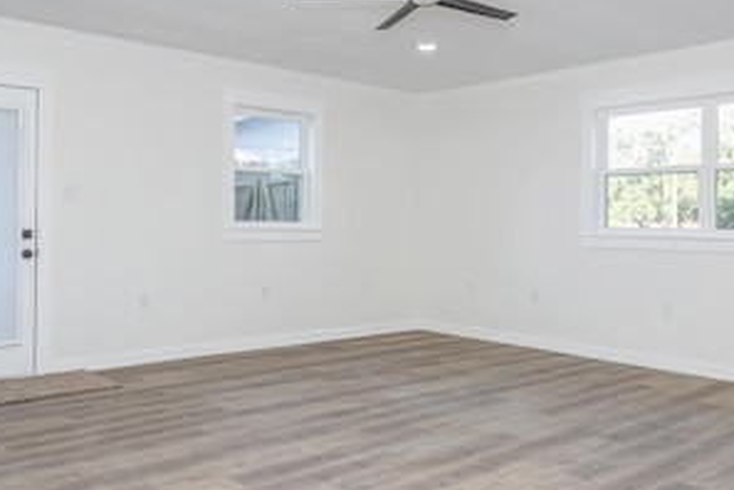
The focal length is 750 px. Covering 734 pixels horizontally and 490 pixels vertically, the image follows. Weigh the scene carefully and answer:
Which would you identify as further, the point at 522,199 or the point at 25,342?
the point at 522,199

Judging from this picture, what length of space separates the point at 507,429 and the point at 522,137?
3583mm

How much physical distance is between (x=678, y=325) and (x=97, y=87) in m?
4.97

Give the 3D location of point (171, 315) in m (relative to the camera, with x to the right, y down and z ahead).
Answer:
(-1.64, 0.58, 6.21)

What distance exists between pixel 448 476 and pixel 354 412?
1220 mm

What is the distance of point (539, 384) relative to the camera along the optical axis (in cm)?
550

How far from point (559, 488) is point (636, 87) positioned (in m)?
4.01

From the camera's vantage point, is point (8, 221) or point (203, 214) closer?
point (8, 221)

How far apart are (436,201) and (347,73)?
1.83m

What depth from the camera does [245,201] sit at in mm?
6833

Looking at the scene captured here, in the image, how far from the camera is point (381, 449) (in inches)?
155

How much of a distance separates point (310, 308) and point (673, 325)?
3227 mm

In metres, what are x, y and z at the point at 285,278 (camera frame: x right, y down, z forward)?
(-0.78, 0.31, 7.04)

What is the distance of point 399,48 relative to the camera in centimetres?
592

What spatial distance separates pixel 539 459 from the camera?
150 inches

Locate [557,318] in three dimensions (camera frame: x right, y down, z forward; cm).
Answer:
(173, 66, 691)

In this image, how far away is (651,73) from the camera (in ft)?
20.4

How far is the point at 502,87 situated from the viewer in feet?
24.0

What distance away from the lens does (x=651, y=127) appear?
6.39m

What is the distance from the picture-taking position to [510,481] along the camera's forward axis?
3.47m

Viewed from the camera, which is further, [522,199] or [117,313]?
[522,199]
